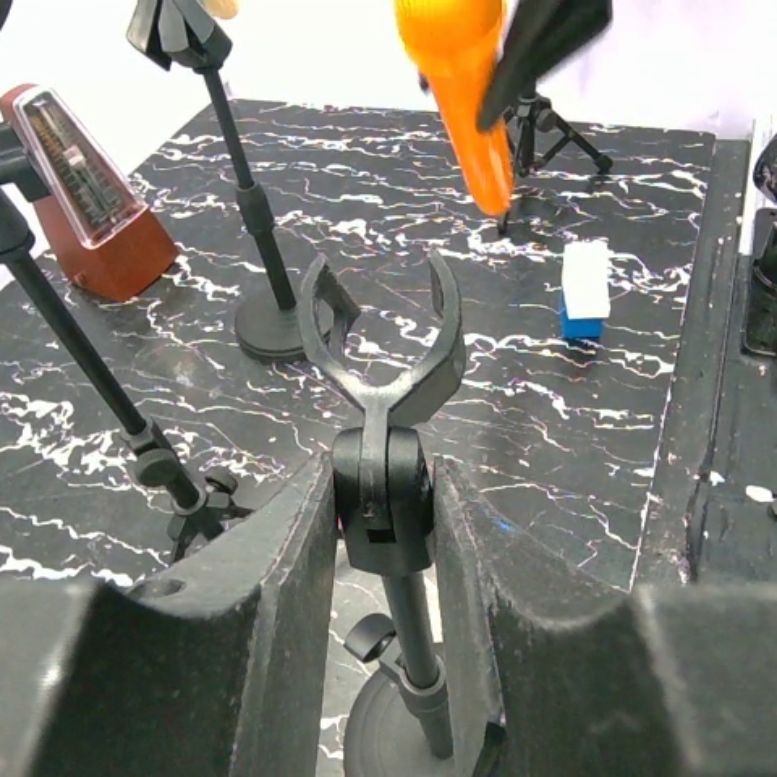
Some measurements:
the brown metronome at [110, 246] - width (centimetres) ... 9.3
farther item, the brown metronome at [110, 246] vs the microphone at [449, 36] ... brown metronome
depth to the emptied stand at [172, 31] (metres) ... 0.357
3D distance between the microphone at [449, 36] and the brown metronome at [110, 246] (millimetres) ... 480
